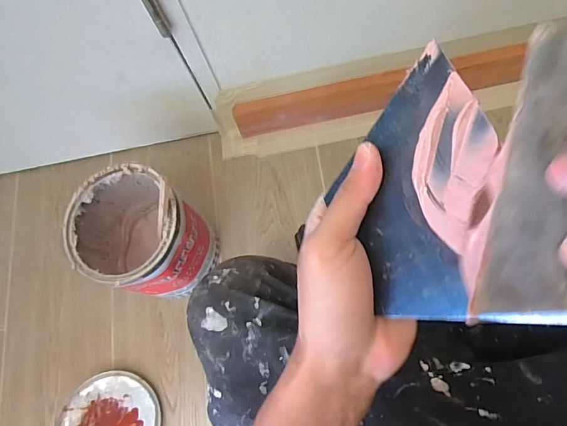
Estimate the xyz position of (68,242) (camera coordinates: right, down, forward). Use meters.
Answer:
(-0.273, 0.038, 0.502)

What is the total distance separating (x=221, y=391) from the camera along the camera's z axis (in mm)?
419

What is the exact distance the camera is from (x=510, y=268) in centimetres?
13.9

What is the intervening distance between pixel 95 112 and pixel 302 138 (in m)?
0.366

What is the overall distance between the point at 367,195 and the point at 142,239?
0.546 m

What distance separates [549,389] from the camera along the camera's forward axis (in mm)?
386

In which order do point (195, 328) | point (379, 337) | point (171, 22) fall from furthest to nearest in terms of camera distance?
point (171, 22)
point (195, 328)
point (379, 337)

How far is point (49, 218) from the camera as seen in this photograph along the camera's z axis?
70.1 centimetres

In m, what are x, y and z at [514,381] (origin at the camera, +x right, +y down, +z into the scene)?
(0.229, 0.167, 0.393)

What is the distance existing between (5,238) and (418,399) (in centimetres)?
70.7

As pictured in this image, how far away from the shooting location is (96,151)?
753 millimetres

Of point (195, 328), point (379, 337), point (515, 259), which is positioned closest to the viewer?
point (515, 259)

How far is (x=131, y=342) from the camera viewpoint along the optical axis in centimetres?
63.7

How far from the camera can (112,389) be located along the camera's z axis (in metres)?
0.599

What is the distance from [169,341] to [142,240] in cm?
17.5

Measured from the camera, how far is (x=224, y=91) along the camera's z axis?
63.7 centimetres

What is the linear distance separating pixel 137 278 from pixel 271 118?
1.231 ft

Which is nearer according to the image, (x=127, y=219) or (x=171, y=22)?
(x=171, y=22)

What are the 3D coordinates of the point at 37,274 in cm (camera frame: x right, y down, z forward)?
(-42.1, 10.6, 67.9)

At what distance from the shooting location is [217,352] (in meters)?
0.421

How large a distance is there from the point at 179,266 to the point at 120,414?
0.249 m

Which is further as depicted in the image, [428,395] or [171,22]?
[171,22]

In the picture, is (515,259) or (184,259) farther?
(184,259)
